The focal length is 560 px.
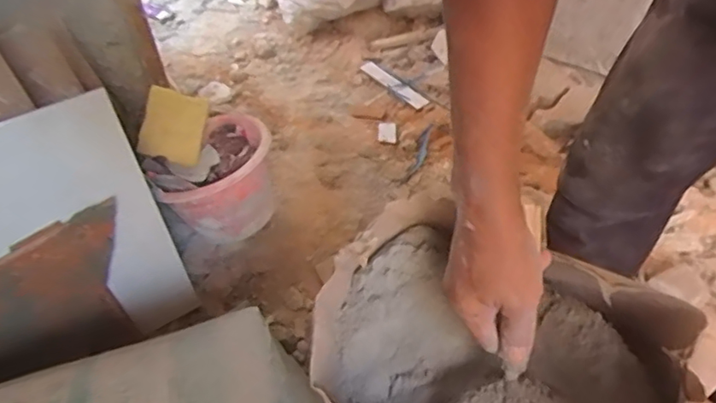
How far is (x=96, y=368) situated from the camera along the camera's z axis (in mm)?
555

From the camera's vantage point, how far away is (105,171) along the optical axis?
0.85 m

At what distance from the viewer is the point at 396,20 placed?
1531 mm

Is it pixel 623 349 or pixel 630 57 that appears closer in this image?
pixel 623 349

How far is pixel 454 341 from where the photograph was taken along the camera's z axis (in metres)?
0.54

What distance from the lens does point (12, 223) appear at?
31.78 inches

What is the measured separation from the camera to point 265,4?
1.72 meters

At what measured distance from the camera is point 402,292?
53.3 cm

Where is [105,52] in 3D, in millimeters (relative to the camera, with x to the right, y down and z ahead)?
(-456, -269, 1021)

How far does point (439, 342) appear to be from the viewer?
1.765 feet

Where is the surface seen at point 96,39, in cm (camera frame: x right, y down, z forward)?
(-46.3, -28.7, 100.2)

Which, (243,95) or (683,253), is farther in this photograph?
(243,95)

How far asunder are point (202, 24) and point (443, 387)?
146.1 centimetres

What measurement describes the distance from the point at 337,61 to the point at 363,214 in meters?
0.57

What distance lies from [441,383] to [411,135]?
2.752 feet

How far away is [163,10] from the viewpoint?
1.72m

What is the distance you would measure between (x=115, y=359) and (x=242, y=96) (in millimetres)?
990

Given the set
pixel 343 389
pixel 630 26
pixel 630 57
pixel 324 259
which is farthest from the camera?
pixel 630 26

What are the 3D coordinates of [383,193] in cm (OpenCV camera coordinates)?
(5.3, -1.7, 118.0)

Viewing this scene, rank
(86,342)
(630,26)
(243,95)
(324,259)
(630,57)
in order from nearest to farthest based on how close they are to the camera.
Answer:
(630,57)
(86,342)
(324,259)
(630,26)
(243,95)

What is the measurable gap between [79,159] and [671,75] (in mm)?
755

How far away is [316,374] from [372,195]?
772mm
